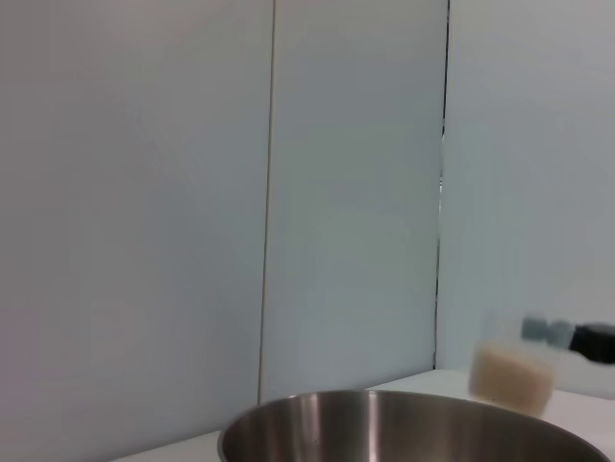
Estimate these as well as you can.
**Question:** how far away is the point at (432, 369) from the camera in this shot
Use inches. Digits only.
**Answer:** 37

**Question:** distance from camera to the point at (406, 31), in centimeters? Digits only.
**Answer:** 89

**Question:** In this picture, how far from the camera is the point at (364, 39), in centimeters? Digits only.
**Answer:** 81

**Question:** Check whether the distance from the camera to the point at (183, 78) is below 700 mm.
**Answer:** yes

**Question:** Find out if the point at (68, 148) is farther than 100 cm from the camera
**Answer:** no

